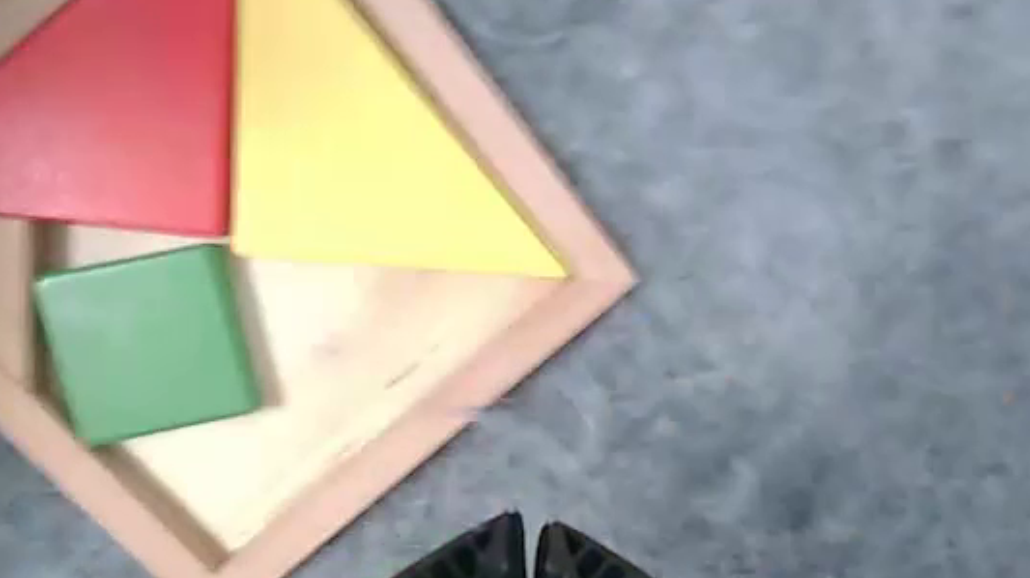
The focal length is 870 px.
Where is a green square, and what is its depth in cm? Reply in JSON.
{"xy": [147, 343], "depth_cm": 17.9}
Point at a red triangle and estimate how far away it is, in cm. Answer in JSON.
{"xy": [99, 124], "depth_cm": 16.9}
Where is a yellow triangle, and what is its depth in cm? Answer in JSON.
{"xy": [352, 173], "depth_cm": 17.8}
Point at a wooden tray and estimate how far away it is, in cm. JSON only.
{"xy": [383, 362], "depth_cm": 19.4}
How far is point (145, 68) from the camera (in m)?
0.17
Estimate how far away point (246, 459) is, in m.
0.20
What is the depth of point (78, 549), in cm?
19.5
